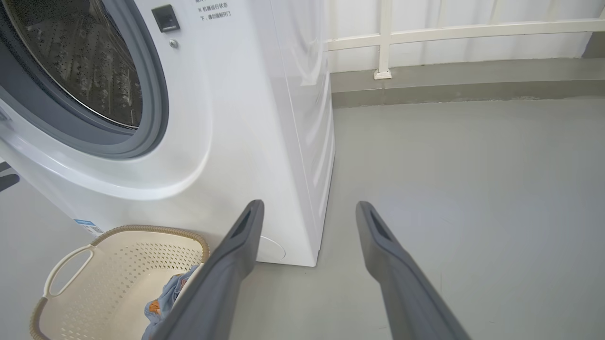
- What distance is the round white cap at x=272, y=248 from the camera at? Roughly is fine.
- Looks like 438 millimeters.
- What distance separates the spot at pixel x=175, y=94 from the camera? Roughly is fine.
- Approximately 278 millimeters.
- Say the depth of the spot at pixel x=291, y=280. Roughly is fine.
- Roughly 478 millimeters.
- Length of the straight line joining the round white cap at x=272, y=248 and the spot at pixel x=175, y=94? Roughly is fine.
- I'd say 303 millimeters.
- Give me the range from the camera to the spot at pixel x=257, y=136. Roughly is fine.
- The depth is 273 millimeters.
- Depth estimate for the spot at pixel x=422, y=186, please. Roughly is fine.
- 598 millimeters or so.
